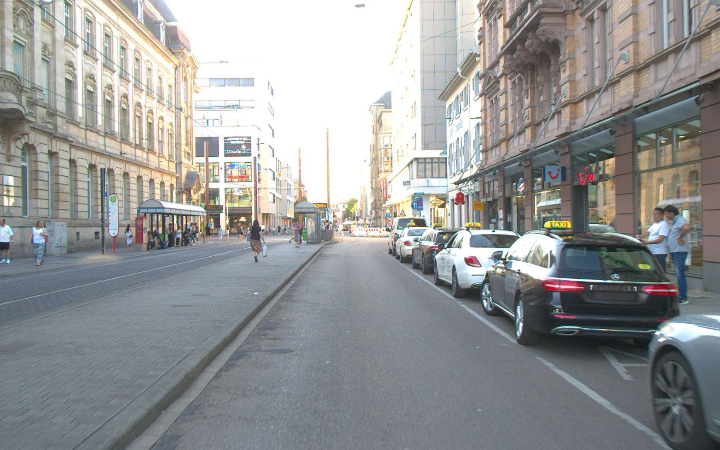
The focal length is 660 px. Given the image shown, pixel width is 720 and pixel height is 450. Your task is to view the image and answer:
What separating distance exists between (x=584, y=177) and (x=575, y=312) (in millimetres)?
12489

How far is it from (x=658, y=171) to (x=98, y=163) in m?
37.9

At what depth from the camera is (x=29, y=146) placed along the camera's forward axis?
32914 mm

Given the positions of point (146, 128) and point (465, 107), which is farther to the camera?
point (146, 128)

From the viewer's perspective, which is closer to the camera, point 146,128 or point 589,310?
point 589,310

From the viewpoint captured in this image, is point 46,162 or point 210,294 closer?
point 210,294

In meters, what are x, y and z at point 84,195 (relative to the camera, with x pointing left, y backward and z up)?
(17.62, -42.00, 1.83)

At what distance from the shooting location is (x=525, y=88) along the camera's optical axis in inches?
1006

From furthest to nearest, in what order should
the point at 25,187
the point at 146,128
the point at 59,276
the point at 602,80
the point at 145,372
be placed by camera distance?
the point at 146,128, the point at 25,187, the point at 59,276, the point at 602,80, the point at 145,372

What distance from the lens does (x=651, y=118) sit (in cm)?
1553

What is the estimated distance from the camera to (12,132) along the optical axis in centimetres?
3069

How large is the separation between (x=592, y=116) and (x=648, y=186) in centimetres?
386

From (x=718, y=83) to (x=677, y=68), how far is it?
82 centimetres

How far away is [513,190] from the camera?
92.9 ft

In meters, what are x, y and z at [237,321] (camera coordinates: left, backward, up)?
(1.82, -9.78, -1.37)

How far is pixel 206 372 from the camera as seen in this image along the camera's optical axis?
6.90 metres

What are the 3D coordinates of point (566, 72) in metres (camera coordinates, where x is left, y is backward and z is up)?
(-6.67, -21.23, 4.71)

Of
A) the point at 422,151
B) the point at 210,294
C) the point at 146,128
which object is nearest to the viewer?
the point at 210,294

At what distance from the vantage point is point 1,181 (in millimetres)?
30210

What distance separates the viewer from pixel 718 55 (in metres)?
12.8

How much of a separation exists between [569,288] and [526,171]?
1855cm

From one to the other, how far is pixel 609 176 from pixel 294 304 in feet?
33.9

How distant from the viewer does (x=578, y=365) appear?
24.6 feet
